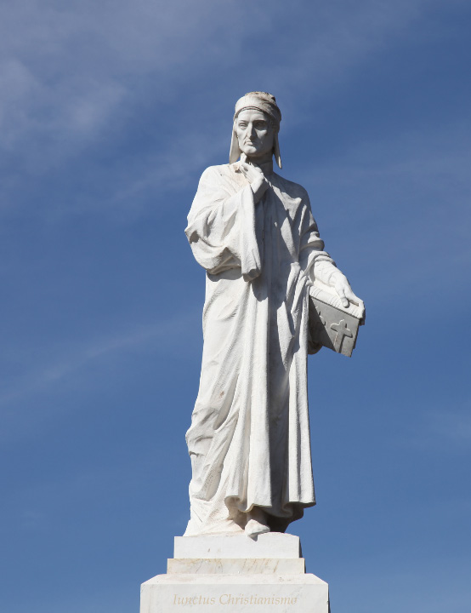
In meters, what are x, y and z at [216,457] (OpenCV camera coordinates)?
(-0.21, 1.62, 13.50)

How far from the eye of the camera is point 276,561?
41.8ft

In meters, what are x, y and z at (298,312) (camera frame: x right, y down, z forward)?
(0.71, 0.07, 14.06)

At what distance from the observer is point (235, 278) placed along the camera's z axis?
14.1m

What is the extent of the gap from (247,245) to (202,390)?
1659 mm

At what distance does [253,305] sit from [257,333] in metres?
0.35

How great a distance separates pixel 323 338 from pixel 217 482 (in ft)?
6.78

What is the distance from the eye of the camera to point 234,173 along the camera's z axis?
48.4 ft

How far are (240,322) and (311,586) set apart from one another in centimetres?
302

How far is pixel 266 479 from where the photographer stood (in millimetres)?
13070

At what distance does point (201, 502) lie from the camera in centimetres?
1352

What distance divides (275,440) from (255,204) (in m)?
2.71

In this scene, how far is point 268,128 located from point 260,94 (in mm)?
404

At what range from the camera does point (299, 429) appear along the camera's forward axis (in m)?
13.5

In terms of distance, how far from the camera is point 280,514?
43.7ft

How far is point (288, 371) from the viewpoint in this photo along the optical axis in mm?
13727

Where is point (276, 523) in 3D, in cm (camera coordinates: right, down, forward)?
(44, 232, 1347)

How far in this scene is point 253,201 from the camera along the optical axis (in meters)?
14.1
